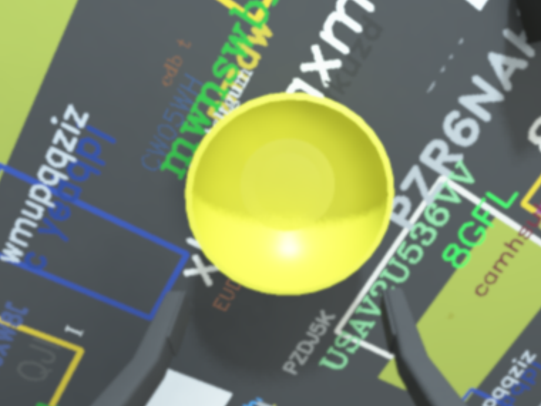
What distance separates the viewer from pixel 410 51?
8.45 inches

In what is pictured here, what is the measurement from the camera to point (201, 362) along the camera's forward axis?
0.269m

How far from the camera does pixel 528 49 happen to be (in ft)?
0.706

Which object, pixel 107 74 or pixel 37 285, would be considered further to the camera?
pixel 37 285

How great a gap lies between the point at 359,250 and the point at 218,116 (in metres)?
0.118

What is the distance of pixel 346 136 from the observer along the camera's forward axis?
20.7 centimetres

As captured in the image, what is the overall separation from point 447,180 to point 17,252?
0.933 ft

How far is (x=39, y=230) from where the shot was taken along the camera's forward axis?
0.783ft

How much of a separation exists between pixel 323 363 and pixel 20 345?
0.695 feet

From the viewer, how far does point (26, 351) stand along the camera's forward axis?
0.857 ft

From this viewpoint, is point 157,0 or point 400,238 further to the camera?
point 400,238

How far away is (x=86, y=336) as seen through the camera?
0.260 metres

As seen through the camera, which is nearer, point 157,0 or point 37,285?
point 157,0

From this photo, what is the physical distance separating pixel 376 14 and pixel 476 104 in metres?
0.087

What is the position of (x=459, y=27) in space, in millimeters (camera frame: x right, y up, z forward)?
(116, 108, 211)

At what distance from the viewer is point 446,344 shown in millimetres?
273

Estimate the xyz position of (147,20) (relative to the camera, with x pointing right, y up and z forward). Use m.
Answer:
(-0.068, 0.101, 0.208)
